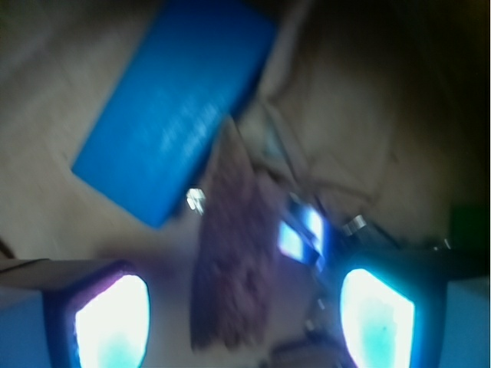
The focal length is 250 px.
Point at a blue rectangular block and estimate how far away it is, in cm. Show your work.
Position in the image: (173, 107)
Endpoints: (125, 72), (219, 127)
Apparent size = √((219 - 125)² + (127 - 72)²) = 109 px
Real size ≈ 3.2 cm
Depth = focal length · real size / apparent size = 250 · 3.2 / 109 = 7.3 cm
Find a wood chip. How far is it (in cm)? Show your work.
Position in the image: (234, 260)
Endpoints: (225, 345), (249, 160)
Apparent size = √((249 - 225)² + (345 - 160)²) = 187 px
Real size ≈ 6.3 cm
Depth = focal length · real size / apparent size = 250 · 6.3 / 187 = 8.4 cm
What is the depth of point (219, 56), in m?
0.072
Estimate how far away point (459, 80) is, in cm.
7.9
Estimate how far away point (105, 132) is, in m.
0.074
